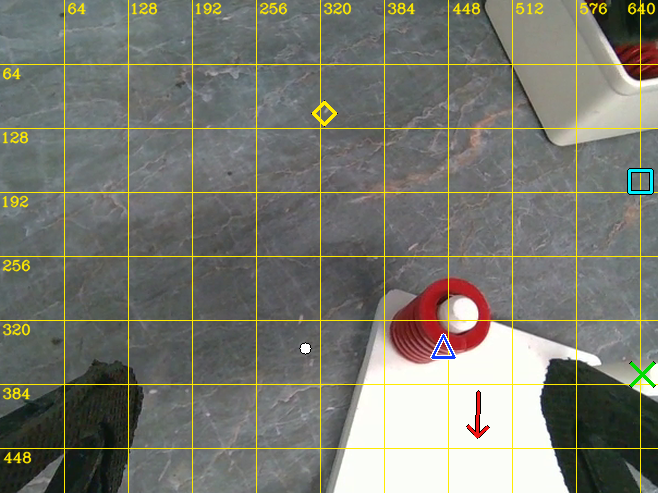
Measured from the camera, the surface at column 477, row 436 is 0.201 meters away.
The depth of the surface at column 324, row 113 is 0.278 meters.
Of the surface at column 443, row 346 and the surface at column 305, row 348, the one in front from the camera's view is the surface at column 443, row 346.
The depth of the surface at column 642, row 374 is 0.161 meters.
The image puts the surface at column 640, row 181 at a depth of 0.286 meters.
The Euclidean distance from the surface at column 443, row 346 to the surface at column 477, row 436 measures 0.071 meters.
